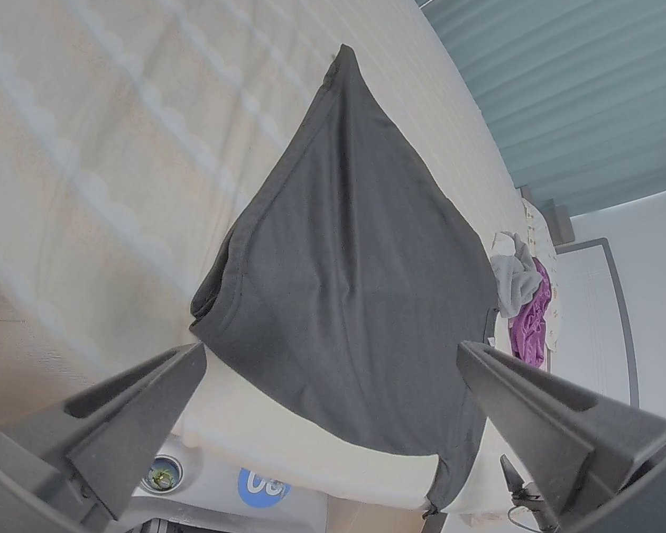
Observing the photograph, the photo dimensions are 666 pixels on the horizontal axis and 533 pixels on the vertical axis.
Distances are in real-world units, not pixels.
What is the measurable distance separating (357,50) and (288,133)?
26.9 centimetres

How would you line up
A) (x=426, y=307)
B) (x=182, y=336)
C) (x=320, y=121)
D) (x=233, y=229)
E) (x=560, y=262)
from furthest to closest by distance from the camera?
(x=560, y=262) → (x=426, y=307) → (x=320, y=121) → (x=233, y=229) → (x=182, y=336)

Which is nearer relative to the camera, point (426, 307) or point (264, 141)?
point (264, 141)

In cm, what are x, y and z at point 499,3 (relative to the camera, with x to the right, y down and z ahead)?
(85.3, -125.4, 83.3)

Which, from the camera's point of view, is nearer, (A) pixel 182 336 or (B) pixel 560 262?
(A) pixel 182 336

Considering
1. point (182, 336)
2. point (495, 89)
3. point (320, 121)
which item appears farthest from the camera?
point (495, 89)

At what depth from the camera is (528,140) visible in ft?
4.521

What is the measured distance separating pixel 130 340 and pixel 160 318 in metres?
0.023

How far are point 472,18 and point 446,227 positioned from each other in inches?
54.56

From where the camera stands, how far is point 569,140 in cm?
124.6

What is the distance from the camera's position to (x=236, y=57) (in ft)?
0.666

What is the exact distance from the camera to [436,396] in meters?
0.365

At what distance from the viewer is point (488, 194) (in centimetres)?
78.3

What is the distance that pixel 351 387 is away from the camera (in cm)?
25.0

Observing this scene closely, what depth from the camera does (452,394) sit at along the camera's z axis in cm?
40.1

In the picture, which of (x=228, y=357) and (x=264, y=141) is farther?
(x=264, y=141)

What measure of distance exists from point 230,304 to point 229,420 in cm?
8.6

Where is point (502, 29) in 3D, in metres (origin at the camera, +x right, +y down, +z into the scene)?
(0.896, -1.169, 0.934)

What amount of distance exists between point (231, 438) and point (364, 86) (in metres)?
0.423

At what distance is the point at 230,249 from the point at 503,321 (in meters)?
0.744

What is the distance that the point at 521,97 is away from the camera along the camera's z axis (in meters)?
1.181

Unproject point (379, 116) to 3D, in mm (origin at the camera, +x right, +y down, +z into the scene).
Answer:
(69, -214, 355)

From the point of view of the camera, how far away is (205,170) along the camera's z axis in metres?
0.181
